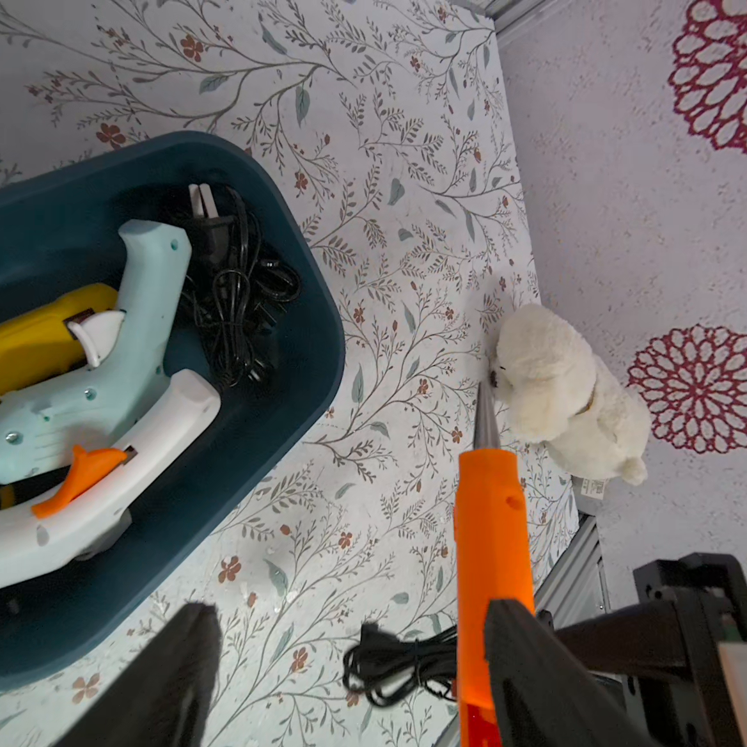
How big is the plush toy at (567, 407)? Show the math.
Physical size ≈ 23.9 cm
Edge pixels: (498, 334), (640, 483)
Size in the image = √((640 - 498)² + (483 - 334)²) = 206 px
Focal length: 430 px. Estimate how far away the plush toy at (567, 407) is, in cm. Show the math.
Distance from the camera = focal length × physical size / size in the image = 430 × 23.9 / 206 = 49.9 cm
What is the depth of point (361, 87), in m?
0.381
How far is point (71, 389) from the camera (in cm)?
19.5
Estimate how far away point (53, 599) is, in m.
0.213
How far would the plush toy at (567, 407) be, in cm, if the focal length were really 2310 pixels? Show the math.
Distance from the camera = focal length × physical size / size in the image = 2310 × 23.9 / 206 = 268.0 cm
